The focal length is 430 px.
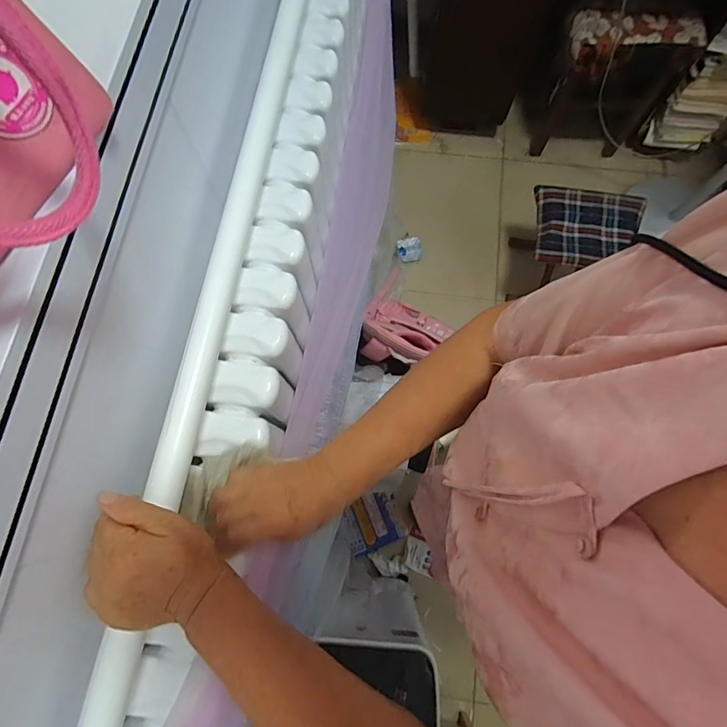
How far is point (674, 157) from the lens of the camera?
1.64m

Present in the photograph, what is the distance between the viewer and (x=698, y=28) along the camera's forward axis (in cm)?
124.9

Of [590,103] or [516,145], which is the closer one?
[590,103]

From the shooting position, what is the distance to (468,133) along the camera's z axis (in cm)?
172.1

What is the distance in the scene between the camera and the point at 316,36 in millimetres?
624

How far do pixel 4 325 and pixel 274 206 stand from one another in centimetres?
34.3

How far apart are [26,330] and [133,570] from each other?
184 mm

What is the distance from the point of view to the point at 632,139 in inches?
62.50

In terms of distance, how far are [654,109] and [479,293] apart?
0.86 metres

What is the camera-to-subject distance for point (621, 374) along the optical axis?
8.78 inches

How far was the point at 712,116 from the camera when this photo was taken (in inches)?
59.12

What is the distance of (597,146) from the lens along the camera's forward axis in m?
1.66

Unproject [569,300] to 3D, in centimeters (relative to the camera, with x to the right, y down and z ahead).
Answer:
(14.2, -4.3, 29.7)

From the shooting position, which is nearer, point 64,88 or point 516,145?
point 64,88

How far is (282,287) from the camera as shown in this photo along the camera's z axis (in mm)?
517

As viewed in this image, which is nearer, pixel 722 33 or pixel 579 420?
pixel 579 420

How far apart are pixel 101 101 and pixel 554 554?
410mm

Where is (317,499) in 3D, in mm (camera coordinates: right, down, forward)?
(-42, 125, 395)

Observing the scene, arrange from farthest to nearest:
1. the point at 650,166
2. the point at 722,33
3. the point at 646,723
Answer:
the point at 650,166
the point at 722,33
the point at 646,723

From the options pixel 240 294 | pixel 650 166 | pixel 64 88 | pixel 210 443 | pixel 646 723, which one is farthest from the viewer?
pixel 650 166

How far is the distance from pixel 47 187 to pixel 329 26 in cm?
54.3

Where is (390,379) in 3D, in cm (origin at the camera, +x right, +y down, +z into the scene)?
(7.5, 4.3, 118.8)

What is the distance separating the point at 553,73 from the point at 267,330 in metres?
1.45
